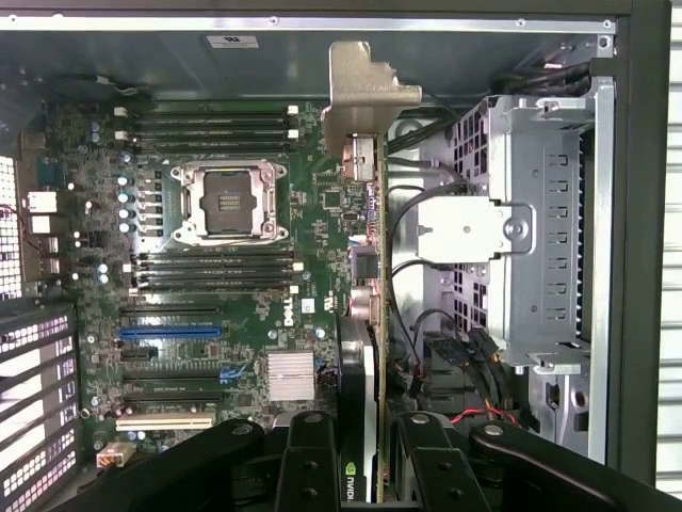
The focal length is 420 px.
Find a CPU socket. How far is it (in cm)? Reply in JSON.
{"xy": [228, 194], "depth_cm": 37.4}
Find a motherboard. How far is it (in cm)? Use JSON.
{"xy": [218, 226], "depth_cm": 37.6}
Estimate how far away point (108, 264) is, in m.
0.376
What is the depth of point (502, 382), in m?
0.307
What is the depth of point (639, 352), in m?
0.247
